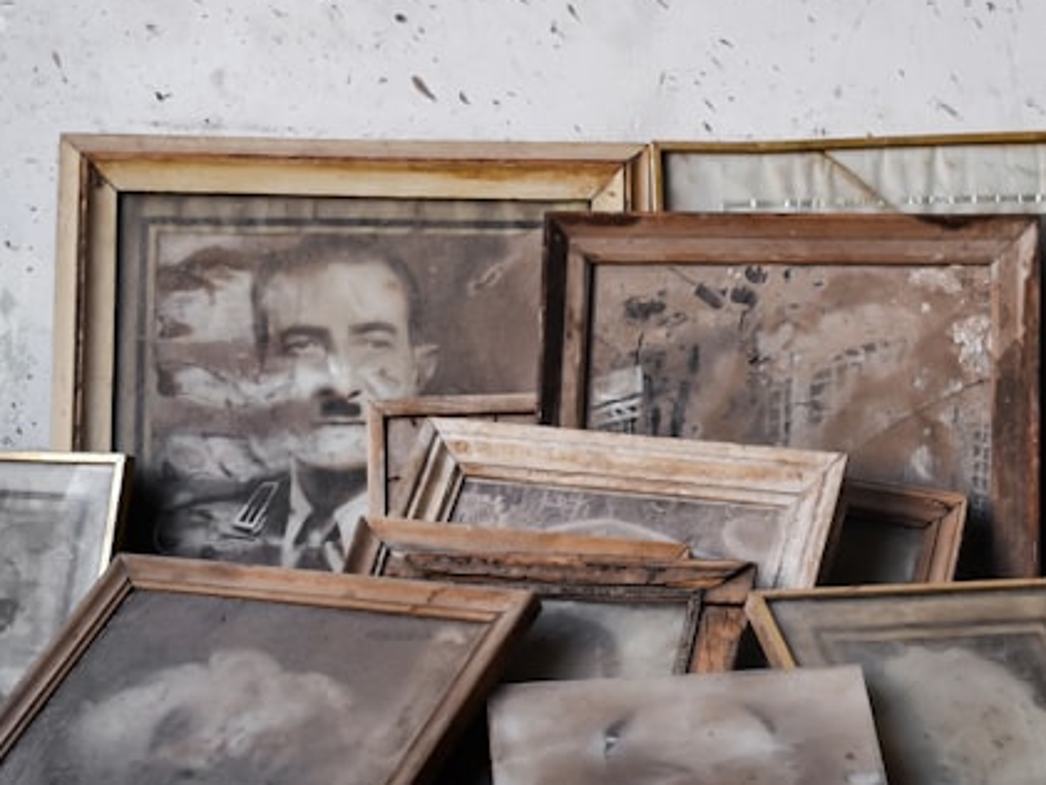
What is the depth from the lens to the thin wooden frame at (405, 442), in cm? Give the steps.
Edge pixels: (363, 421), (537, 421)
Actual size parallel to the image plane ≈ 29.6 cm
Apparent size = 537 − 363 = 174 px
Focal length ≈ 2360 px
Distance from the camera = focal length × actual size / apparent size = 2360 × 29.6 / 174 = 401.5 cm
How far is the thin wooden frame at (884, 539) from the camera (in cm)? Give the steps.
Edge pixels: (832, 535), (965, 534)
Actual size parallel to the image plane ≈ 22.1 cm
Apparent size = √((965 − 832)² + (535 − 534)²) = 133 px
Distance from the camera = focal length × actual size / apparent size = 2360 × 22.1 / 133 = 392.2 cm
